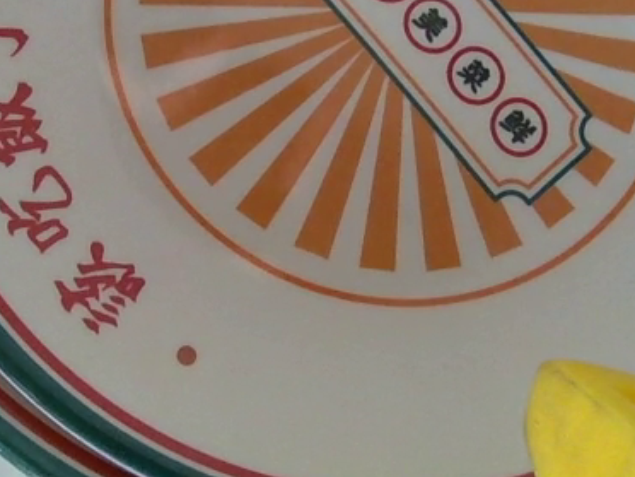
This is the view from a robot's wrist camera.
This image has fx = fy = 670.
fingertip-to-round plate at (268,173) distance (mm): 42
